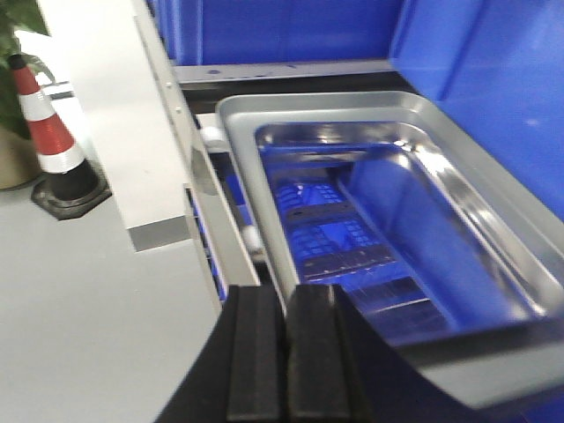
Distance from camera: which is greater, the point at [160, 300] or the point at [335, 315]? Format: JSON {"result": "point at [160, 300]"}
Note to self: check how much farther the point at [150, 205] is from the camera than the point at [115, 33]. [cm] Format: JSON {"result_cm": 33.8}
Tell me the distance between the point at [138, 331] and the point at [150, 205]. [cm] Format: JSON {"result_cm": 34.6}
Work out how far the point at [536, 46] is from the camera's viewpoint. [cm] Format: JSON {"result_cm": 37.7}
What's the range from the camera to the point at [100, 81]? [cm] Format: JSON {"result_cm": 97.1}
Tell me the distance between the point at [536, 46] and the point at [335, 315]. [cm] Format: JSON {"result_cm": 38.0}
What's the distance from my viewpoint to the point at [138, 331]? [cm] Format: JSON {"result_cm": 110.3}
